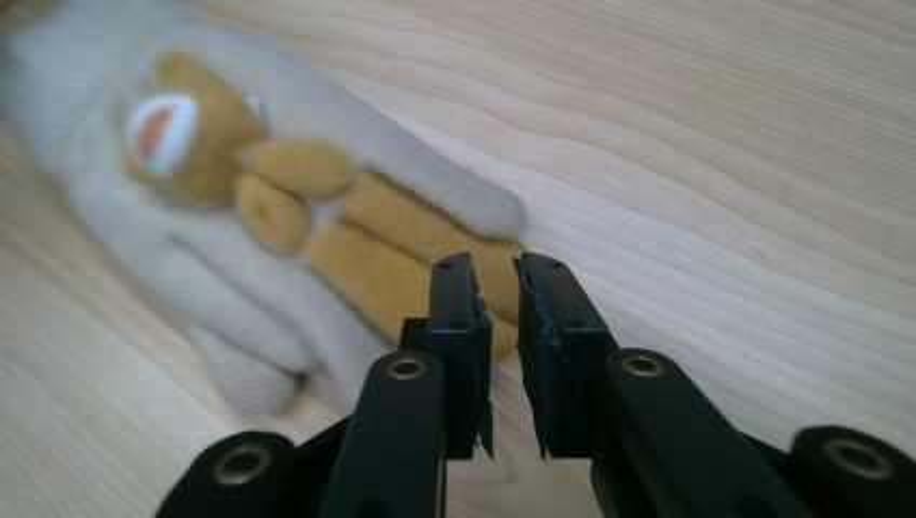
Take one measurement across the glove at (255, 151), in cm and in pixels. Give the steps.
Physical span ≈ 8.9 cm
Opposite edges: (127, 270), (331, 83)
Apparent span = √((331 - 127)² + (270 - 83)²) = 277 px
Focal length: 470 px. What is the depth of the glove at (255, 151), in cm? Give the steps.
Depth = focal length · physical span / apparent span = 470 · 8.9 / 277 = 15.1 cm
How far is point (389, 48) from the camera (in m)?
0.205
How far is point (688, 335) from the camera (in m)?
0.150
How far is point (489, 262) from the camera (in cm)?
12.9
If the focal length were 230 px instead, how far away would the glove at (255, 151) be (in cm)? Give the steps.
Depth = focal length · physical span / apparent span = 230 · 8.9 / 277 = 7.4 cm
